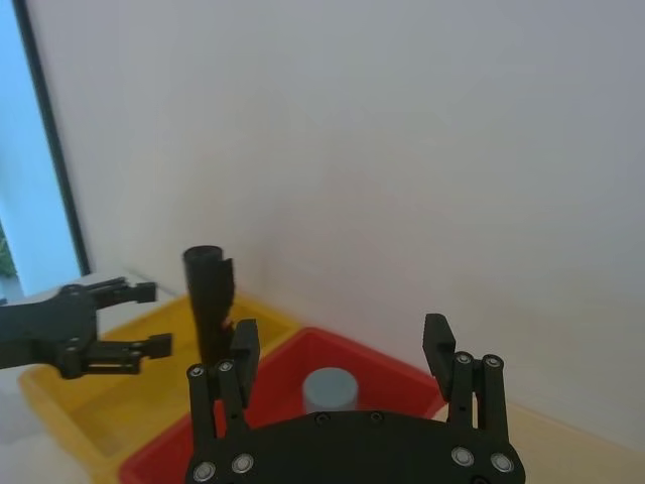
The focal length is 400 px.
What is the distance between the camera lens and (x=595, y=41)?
244 mm

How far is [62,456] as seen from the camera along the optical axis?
38.0 cm

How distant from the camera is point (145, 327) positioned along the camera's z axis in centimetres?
45.0

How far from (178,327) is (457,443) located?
1.439 ft

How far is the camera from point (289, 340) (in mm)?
441

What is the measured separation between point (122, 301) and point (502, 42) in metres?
0.363

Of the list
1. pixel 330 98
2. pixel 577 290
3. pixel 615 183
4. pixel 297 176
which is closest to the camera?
pixel 615 183

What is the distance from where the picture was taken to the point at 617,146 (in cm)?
25.2

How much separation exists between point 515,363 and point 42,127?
0.866 m

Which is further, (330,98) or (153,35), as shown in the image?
(153,35)

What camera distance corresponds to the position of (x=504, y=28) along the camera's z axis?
0.271 m

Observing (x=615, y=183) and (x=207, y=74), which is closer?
(x=615, y=183)

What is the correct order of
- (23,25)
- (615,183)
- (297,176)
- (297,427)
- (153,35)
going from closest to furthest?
(297,427)
(615,183)
(297,176)
(153,35)
(23,25)

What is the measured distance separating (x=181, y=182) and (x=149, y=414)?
304mm

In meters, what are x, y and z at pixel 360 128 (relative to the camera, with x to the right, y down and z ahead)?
(0.033, -0.103, 0.362)

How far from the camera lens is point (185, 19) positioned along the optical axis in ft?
1.473

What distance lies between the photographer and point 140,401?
437 mm

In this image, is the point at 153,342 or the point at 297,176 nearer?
the point at 153,342

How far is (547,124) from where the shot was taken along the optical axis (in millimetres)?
273

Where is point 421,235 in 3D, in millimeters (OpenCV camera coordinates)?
(89, -6, 361)

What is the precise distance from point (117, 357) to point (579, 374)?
35.2 centimetres

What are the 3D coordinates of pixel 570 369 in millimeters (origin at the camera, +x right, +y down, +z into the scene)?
(199, 103, 316)

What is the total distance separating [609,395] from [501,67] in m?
0.262
